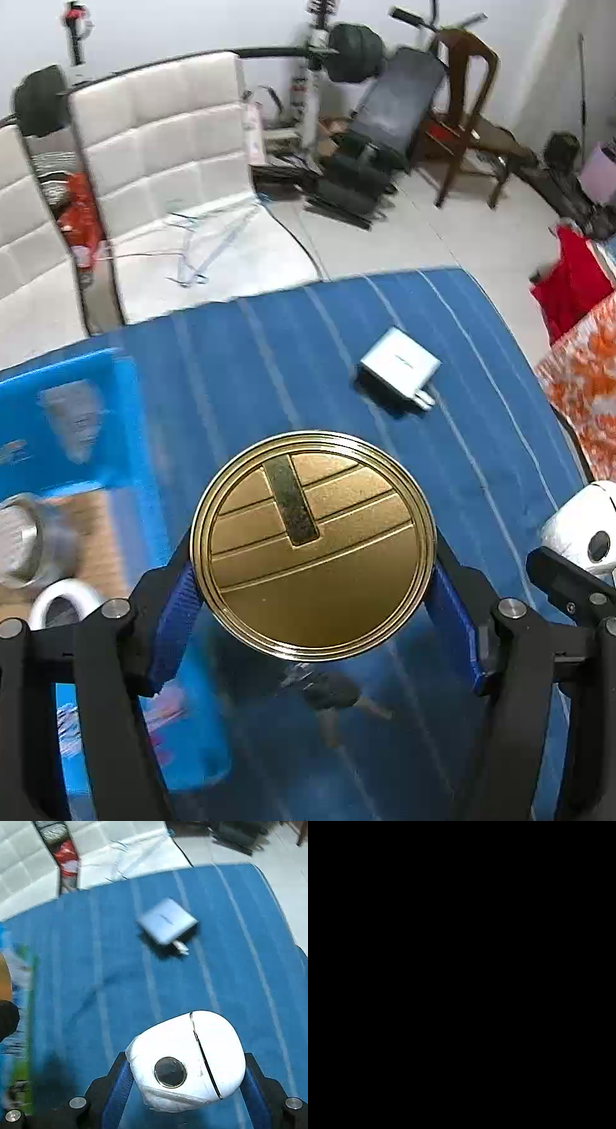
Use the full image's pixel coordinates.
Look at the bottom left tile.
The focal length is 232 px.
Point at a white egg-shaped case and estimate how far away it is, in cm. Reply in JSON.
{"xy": [187, 1062], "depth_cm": 9.7}
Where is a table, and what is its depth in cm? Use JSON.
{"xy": [193, 987], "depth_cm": 27.5}
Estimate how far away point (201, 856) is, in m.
1.301
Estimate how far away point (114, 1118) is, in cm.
7.8
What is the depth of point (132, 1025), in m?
0.266
